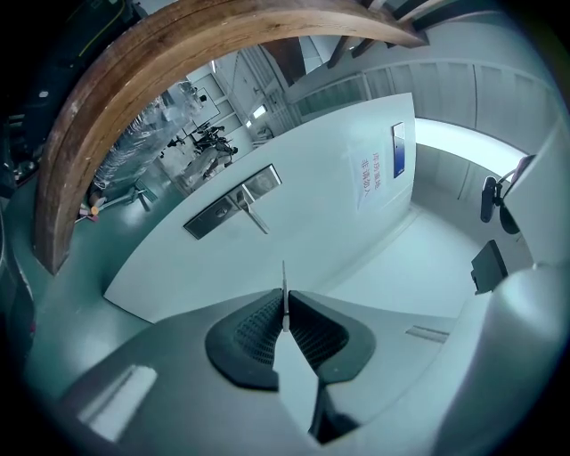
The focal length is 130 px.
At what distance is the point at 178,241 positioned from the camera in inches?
14.88

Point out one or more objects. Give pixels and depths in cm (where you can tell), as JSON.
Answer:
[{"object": "thin silver key", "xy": [285, 298]}, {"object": "lock plate", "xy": [231, 204], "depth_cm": 37.8}]

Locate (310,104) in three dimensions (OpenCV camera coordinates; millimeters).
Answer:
(404, -1937, 1672)

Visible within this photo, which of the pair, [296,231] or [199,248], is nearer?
[199,248]

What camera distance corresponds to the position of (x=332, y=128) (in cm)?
36.2

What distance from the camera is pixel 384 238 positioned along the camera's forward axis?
2.758ft

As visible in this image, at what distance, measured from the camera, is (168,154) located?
2285 mm

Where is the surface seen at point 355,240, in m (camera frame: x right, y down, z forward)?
(0.416, 0.083, 0.732)

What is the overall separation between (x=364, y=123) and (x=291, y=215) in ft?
1.472

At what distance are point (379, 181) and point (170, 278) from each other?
3.394 feet

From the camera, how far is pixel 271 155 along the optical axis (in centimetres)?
35.2

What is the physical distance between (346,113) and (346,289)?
0.900m

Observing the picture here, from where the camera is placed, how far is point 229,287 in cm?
56.1

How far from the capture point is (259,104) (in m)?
2.556

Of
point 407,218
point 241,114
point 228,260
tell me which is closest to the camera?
point 228,260

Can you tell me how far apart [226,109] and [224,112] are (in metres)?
0.118

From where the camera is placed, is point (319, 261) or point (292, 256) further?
point (319, 261)

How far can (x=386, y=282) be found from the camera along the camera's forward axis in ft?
2.204
